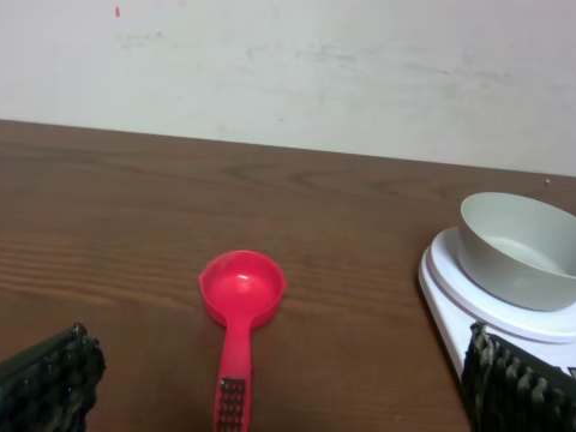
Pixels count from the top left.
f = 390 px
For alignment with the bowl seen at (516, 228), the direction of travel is right.
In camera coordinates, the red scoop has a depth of 32.8cm.
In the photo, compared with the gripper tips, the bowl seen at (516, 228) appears higher.
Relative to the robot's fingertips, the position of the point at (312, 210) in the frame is higher.
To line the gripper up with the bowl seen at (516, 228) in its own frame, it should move 21.6cm right and 9.8cm down.
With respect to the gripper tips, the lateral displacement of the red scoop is 3.7cm left.
